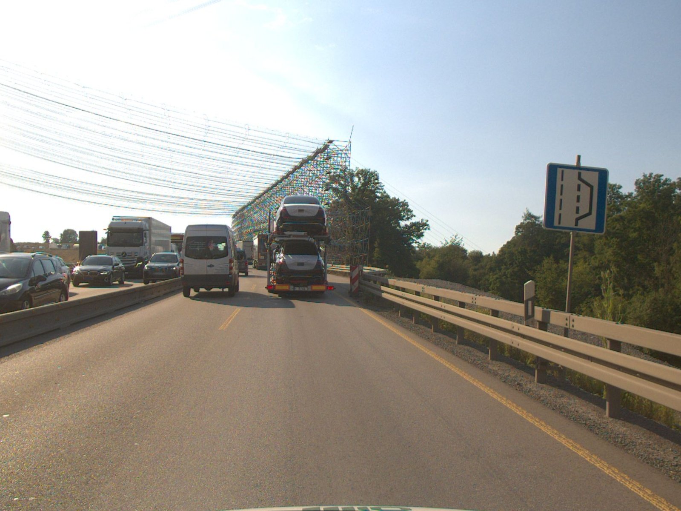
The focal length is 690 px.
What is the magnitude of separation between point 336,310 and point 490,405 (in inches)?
511

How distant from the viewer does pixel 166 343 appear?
39.9ft

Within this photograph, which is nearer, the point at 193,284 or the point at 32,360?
the point at 32,360

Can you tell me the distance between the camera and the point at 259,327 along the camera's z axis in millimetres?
14994

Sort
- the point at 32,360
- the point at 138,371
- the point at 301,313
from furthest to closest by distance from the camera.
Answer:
the point at 301,313
the point at 32,360
the point at 138,371

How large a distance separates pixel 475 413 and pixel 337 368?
309cm

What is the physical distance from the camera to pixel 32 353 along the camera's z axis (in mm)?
10858

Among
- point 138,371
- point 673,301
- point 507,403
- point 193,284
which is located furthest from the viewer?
point 673,301

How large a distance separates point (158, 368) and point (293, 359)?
201cm

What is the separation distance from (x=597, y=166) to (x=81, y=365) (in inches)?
291

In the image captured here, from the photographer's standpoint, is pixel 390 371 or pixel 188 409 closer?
pixel 188 409

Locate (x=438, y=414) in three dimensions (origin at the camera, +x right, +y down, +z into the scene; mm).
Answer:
(977, 1508, 6883)

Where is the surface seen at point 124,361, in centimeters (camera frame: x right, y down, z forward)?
(-320, 149, 1011)

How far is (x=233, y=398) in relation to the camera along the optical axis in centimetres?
749

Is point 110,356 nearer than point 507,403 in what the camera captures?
No

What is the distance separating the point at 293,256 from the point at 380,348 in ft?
46.0

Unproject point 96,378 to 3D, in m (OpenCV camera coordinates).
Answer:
(-3.12, 1.50, 8.73)

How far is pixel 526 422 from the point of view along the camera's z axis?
260 inches

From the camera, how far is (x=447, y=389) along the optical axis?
8240 millimetres

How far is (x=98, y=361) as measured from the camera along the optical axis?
9979 millimetres

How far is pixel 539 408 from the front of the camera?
724 cm

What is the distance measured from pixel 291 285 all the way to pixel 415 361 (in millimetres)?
15248

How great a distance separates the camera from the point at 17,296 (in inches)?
574
